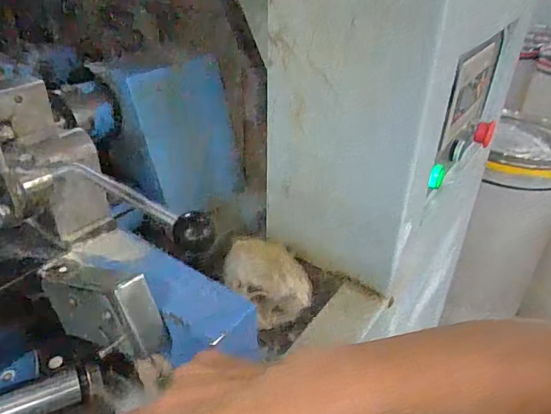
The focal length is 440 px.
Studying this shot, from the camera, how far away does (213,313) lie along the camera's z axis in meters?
0.317

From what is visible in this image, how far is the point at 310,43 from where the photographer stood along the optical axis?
38.9 cm

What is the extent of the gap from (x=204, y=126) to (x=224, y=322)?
0.913 feet

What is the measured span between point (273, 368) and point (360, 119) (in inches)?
9.44

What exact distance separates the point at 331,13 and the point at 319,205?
0.185 metres

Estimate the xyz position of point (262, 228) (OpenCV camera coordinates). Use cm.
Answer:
(-1.6, 2.6, 53.8)

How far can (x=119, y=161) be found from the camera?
46.4 cm

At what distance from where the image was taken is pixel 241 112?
0.529 metres

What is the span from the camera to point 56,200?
1.180 feet

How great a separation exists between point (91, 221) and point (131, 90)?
5.63 inches

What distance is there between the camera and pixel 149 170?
0.466m

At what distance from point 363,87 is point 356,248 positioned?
6.41 inches

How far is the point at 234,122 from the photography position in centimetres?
54.0

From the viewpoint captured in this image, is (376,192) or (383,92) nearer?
(383,92)

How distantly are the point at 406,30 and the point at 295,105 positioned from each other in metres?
0.125

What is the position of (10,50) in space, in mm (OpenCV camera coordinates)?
(-309, -182, 510)

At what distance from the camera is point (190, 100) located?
50.4 cm

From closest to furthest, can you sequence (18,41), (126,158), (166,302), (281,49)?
(166,302) < (281,49) < (126,158) < (18,41)

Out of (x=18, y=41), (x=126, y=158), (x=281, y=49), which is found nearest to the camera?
(x=281, y=49)

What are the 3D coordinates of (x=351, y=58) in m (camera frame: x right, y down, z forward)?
(0.065, -0.127, 0.375)

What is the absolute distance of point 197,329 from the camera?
30.4cm

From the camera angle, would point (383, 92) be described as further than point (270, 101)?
No
